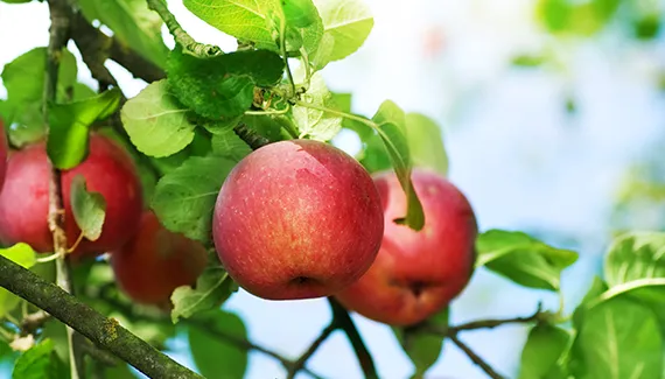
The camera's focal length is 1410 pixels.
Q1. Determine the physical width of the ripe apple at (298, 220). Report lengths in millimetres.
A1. Just about 75 mm.

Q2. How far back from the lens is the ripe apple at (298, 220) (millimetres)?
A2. That's 620 mm.

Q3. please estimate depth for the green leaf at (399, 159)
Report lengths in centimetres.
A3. I'd say 64.8 cm.

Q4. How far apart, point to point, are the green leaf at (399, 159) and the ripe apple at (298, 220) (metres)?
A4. About 0.061 m.

